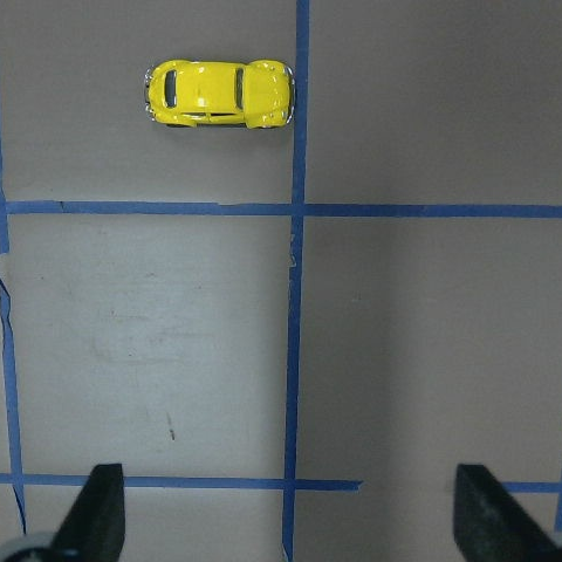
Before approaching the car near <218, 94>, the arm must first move 1.3 inches left and 6.6 inches up.
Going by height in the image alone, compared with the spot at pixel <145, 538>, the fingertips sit higher.
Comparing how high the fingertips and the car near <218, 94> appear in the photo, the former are lower.
